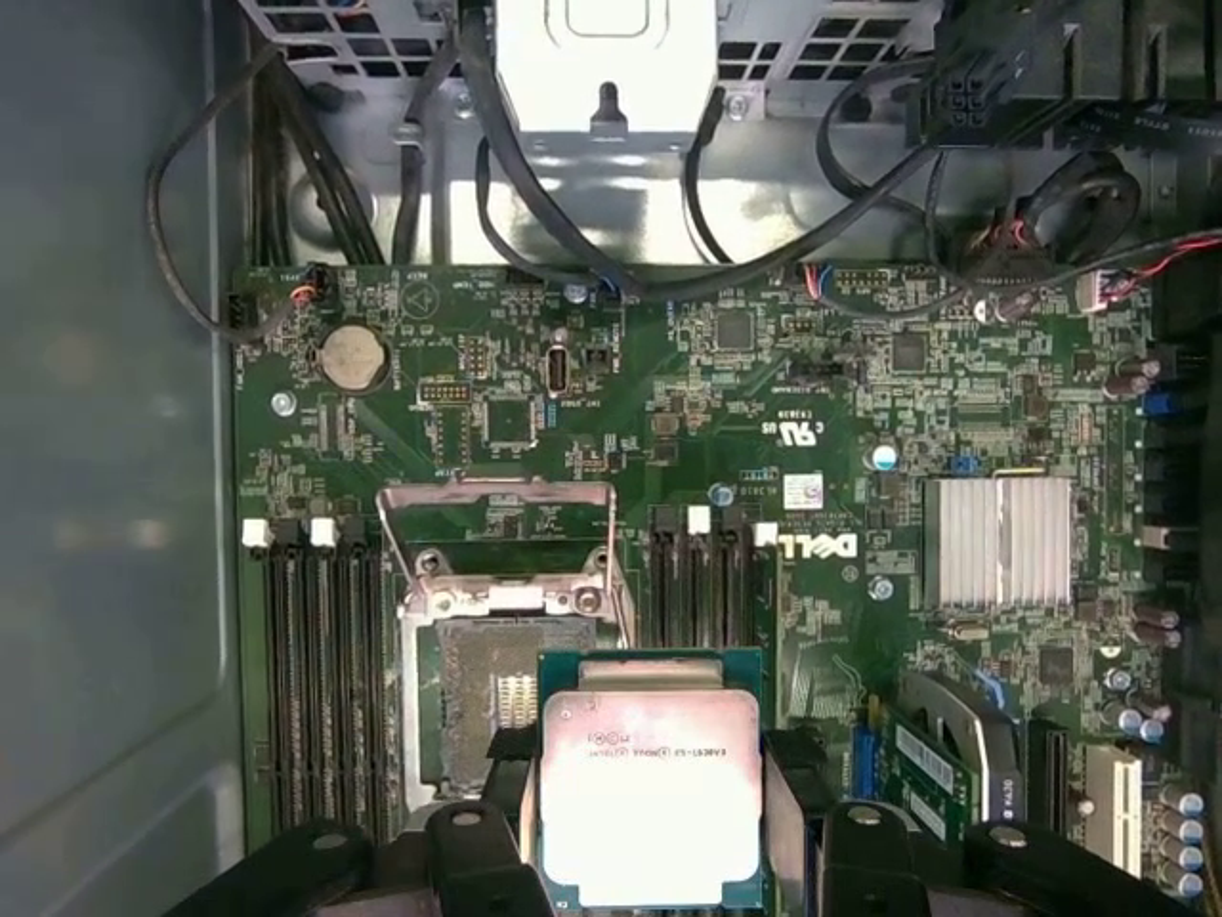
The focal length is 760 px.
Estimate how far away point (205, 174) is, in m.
0.23
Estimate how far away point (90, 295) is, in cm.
17.7
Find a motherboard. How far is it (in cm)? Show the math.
Location: (871, 501)
Edge pixels: (241, 551), (1140, 580)
Size in the image = √((1140 − 241)² + (580 − 551)²) = 899 px
Actual size ≈ 30.0 cm
Distance from the camera = focal length × actual size ÷ size in the image = 760 × 30.0 ÷ 899 = 25.4 cm
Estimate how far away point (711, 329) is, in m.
0.25
